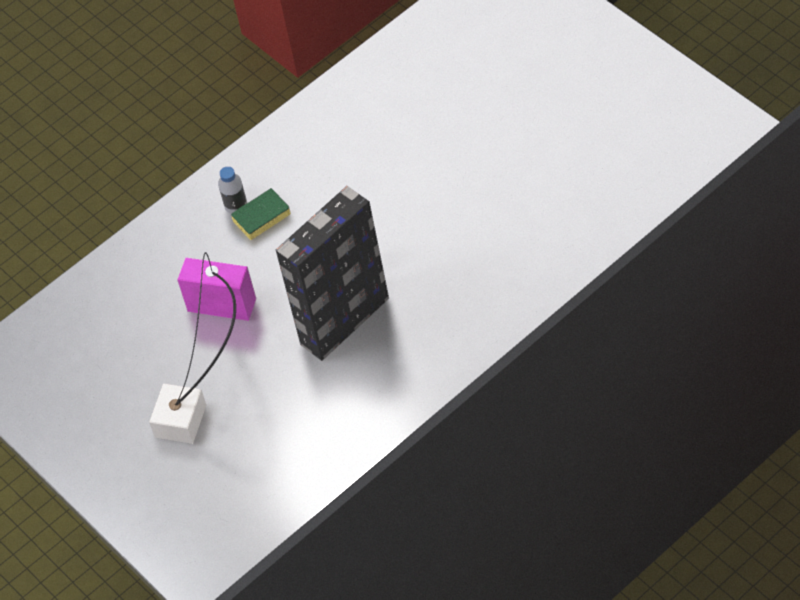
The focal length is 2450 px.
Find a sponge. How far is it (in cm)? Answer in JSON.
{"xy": [261, 213], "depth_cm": 479.6}
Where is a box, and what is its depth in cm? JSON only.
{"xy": [333, 272], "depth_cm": 446.4}
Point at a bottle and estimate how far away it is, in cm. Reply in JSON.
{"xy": [231, 189], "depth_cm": 477.3}
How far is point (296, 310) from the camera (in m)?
4.521
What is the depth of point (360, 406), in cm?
454.1
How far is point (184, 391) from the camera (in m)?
4.536
